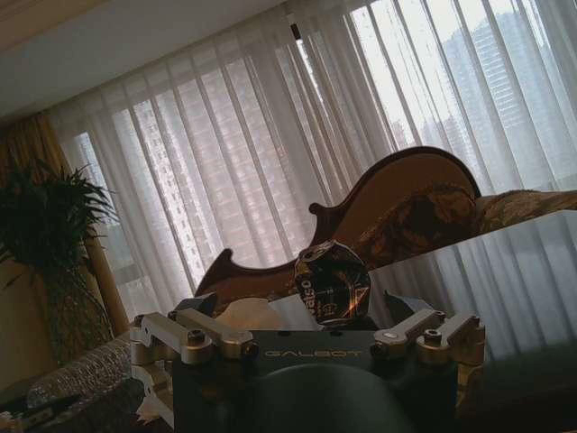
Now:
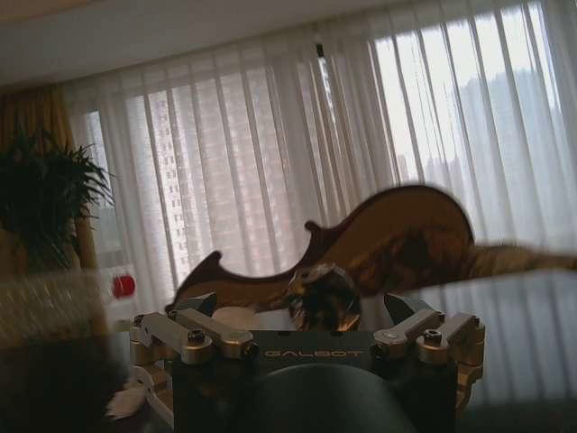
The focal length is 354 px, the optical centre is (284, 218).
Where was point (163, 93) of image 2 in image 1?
[147, 102]
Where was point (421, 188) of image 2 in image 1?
[419, 151]
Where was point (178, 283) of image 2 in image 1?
[195, 287]
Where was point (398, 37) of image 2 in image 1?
[373, 3]
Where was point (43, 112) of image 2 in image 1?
[34, 142]
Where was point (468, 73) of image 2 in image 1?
[448, 26]
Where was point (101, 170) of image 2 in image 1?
[100, 188]
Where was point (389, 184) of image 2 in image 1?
[387, 153]
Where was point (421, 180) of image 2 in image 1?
[418, 144]
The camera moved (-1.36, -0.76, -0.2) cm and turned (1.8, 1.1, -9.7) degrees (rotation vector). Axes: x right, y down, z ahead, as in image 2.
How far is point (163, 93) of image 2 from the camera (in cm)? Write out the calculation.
Match in image 1: (147, 102)
Lens distortion: small
Without the rotation = (147, 102) rotated by (-1.8, -1.1, 9.7) degrees = (161, 92)
Parallax in x = 161 - 163 = -2 px, too small to triangulate
Depth ≈ 265.3 cm
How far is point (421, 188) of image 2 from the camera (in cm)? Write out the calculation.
Match in image 1: (419, 151)
Lens distortion: small
Without the rotation = (419, 151) rotated by (-1.8, -1.1, 9.7) degrees = (419, 186)
Parallax in x = 419 - 421 = -2 px, too small to triangulate
Depth ≈ 180.9 cm
